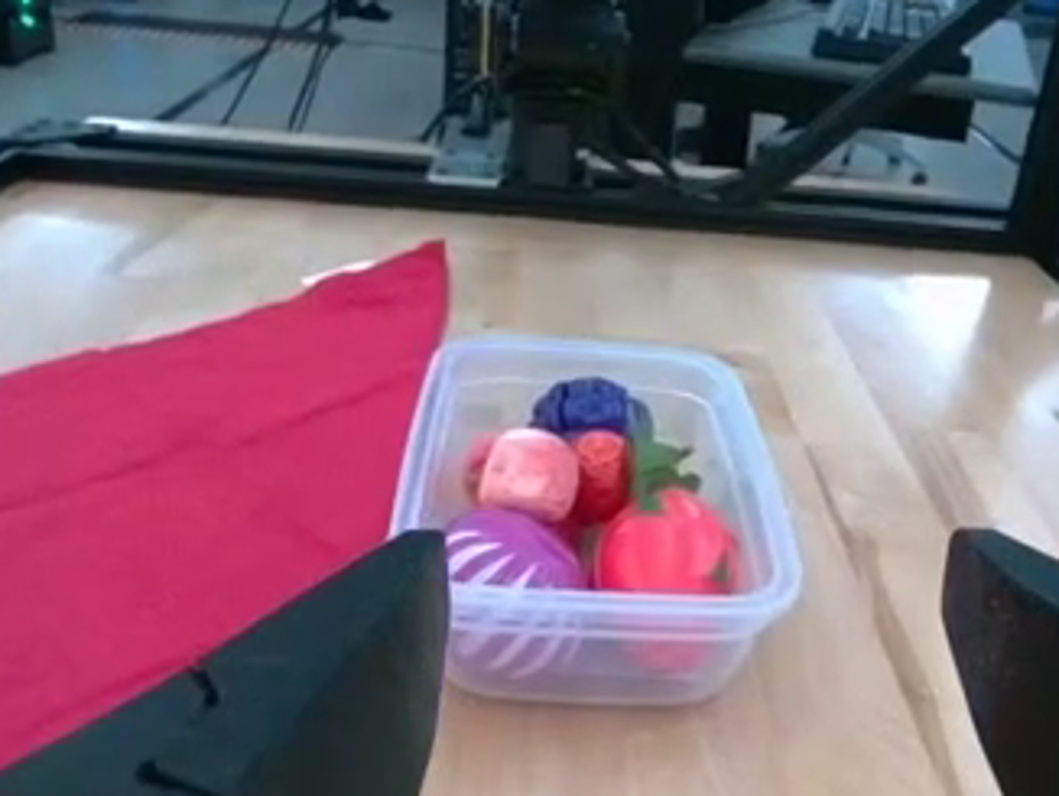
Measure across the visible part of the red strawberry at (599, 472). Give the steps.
Physical size ≈ 3.1 cm
Edges: (599, 430), (599, 521)
Size in the image = 521 - 430 = 91 px
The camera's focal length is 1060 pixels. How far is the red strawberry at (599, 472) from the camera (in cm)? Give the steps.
Distance = focal length · physical size / size in the image = 1060 · 3.1 / 91 = 36.1 cm
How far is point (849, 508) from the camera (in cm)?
44.4
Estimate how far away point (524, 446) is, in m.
0.34
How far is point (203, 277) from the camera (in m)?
0.60
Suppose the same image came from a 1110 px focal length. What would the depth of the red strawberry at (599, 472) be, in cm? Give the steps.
Distance = focal length · physical size / size in the image = 1110 · 3.1 / 91 = 37.8 cm
